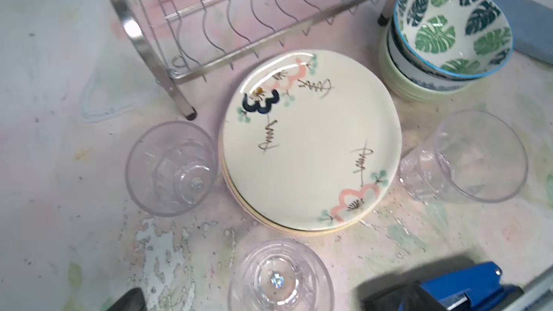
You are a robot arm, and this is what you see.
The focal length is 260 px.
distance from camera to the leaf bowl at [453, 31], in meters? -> 0.316 m
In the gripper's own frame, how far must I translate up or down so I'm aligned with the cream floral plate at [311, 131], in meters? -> down by 0.037 m
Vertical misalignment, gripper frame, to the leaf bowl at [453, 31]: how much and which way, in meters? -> up by 0.063 m
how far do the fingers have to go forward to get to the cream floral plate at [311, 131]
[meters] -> 0.224 m
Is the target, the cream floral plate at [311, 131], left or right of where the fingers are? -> right
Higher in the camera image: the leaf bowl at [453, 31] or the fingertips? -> the leaf bowl at [453, 31]
